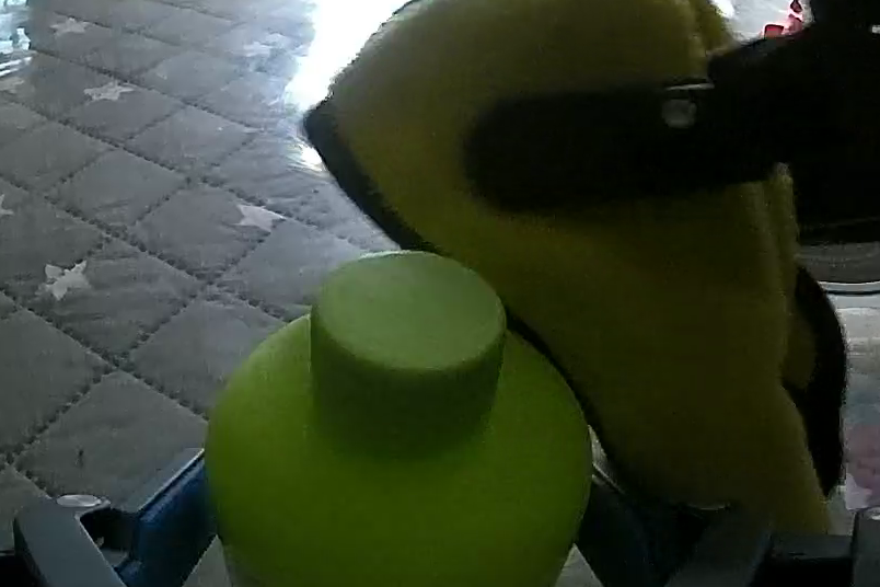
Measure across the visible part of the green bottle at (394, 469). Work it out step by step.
Physical size ≈ 5.8 cm
Edges: (207, 469), (590, 469)
Size in pixels = 590 - 207 = 383 px
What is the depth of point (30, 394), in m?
0.251
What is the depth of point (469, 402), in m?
0.107
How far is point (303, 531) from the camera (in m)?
0.108
